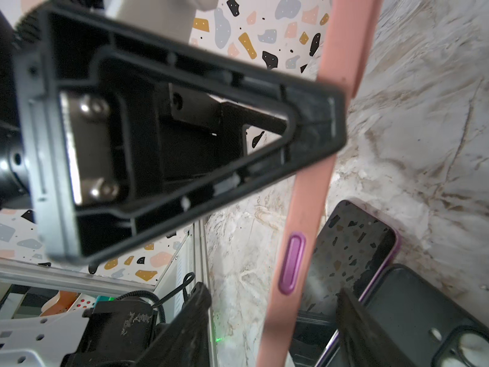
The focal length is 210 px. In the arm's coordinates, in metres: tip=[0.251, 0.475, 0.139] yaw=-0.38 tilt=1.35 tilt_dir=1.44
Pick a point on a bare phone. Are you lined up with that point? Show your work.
Bare phone: pixel (357, 242)
Going straight down, the gripper lands at: (270, 298)
Error right in the picture: about 0.004 m
Error up in the picture: about 0.063 m
Picture right, in the arm's axes = (cos(yaw), sin(yaw)) = (cos(-0.38), sin(-0.38)) = (0.929, -0.371)
Picture up, in the arm's axes = (-sin(yaw), cos(yaw)) = (0.371, 0.929)
Move = error right * picture right + error up * picture up = 0.004 * (0.929, -0.371) + 0.063 * (0.371, 0.929) = (0.027, 0.057) m
New position = tip + move = (0.251, 0.475) + (0.027, 0.057) = (0.278, 0.532) m
Length of the move = sqrt(0.027^2 + 0.057^2) = 0.063 m
Lined up (within 0.02 m)? 0.063 >= 0.02, so no
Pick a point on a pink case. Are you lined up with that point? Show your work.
Pink case: pixel (355, 14)
Going straight down, the gripper lands at: (270, 298)
Error right in the picture: about 0.083 m
Error up in the picture: about 0.034 m
Picture right, in the arm's axes = (cos(yaw), sin(yaw)) = (cos(-0.38), sin(-0.38)) = (0.929, -0.371)
Picture up, in the arm's axes = (-sin(yaw), cos(yaw)) = (0.371, 0.929)
Move = error right * picture right + error up * picture up = 0.083 * (0.929, -0.371) + 0.034 * (0.371, 0.929) = (0.090, 0.001) m
New position = tip + move = (0.251, 0.475) + (0.090, 0.001) = (0.341, 0.476) m
Length of the move = sqrt(0.090^2 + 0.001^2) = 0.090 m
Lined up (within 0.02 m)? 0.090 >= 0.02, so no
